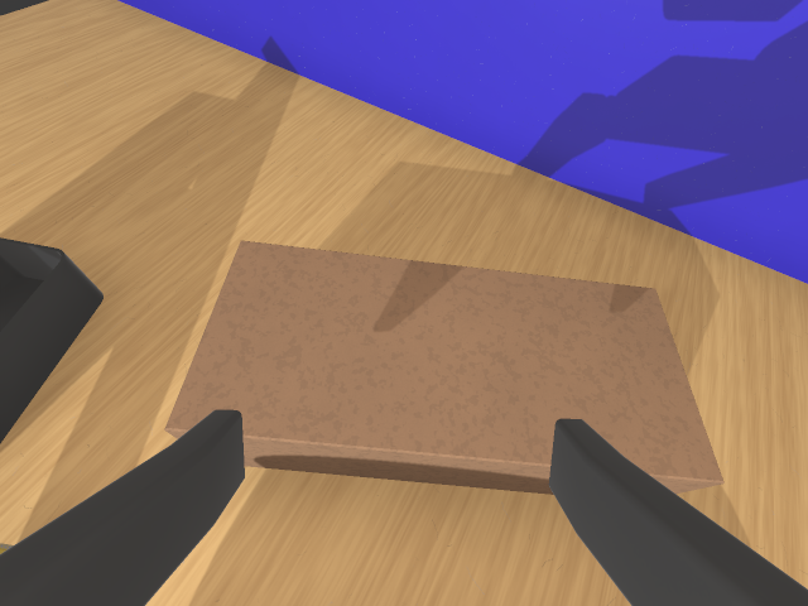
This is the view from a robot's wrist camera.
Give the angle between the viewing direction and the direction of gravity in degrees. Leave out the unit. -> 34
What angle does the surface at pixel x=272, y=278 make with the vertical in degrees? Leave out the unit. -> 90
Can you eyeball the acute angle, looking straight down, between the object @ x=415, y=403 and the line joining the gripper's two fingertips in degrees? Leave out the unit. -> 3
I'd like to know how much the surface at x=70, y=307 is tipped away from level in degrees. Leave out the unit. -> 90
